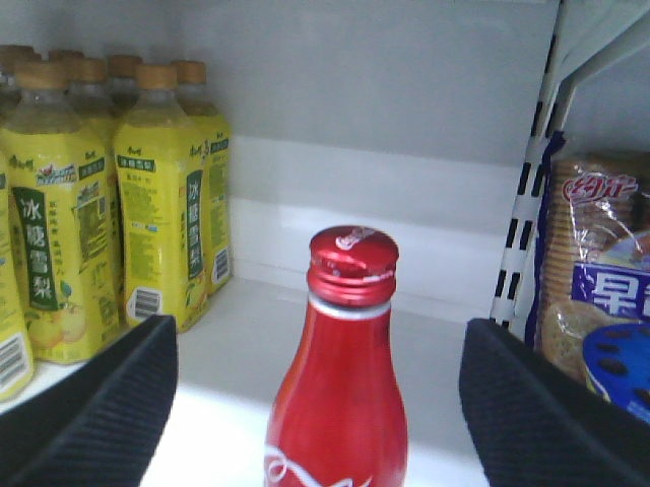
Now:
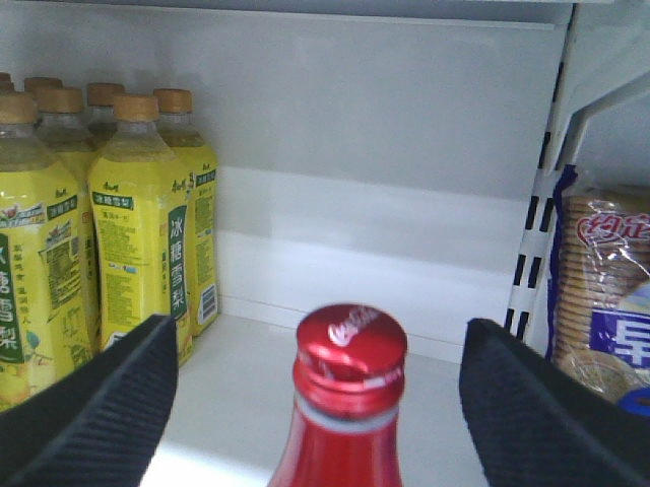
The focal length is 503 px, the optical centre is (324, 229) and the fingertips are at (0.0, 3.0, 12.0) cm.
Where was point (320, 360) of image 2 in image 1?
[329, 261]
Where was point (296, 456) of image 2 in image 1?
[309, 340]
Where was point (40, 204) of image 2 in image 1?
[72, 164]
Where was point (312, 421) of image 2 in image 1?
[322, 311]
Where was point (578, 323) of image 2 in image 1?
[562, 276]
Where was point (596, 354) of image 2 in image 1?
[577, 304]
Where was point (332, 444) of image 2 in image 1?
[338, 329]
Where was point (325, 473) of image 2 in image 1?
[332, 353]
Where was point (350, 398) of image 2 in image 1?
[352, 290]
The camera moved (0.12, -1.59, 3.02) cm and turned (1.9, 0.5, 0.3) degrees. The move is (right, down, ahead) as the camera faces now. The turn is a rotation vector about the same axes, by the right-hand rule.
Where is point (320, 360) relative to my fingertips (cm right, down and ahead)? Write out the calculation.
Same point in image 1: (329, 261)
Lens distortion: small
Without the rotation = (329, 261) rotated by (-1.9, -0.5, -0.3) degrees = (325, 278)
Shift in y = 278 - 360 = -82 px
Pixels from centre = 278 - 229 = 49 px
Depth = (focal length * move down - pixels from centre * move ahead) / shift = (503 * (-1.59) - 49 * 3.02) / (-82) = (-799.77 - 147.98) / (-82) = -947.75 / (-82) = 11.6 cm
Right of the camera = (x - centre x) * depth / focal length = (320 - 324) * 11.6 / 503 = -0.1 cm
Down from the camera = (y - centre y) * depth / focal length = (360 - 229) * 11.6 / 503 = 3.0 cm
Offset = (right, down, depth) - fingertips = (-0.1, 3.0, 11.6) - (0.0, 3.0, 12.0) = (-0.1, 0.0, -0.4) cm
Between the fingers? yes
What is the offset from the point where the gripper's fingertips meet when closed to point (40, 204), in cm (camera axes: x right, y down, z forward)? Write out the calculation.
Same point in image 1: (72, 164)
Lens distortion: small
Without the rotation = (72, 164) rotated by (-1.9, -0.5, -0.3) degrees = (67, 182)
Shift in x = 67 - 40 = 27 px
Pixels from centre = 67 - 324 = -257 px
Depth = (focal length * move right - pixels from centre * move ahead) / shift = (503 * 0.12 - (-257) * 3.02) / 27 = (60.36 - (-776.14)) / 27 = 836.5 / 27 = 31.0 cm
Right of the camera ≈ -17.3 cm
Down from the camera ≈ -1.5 cm
Offset = (right, down, depth) - fingertips = (-17.3, -1.5, 31.0) - (0.0, 3.0, 12.0) = (-17.3, -4.5, 19.0) cm
Between the fingers? no
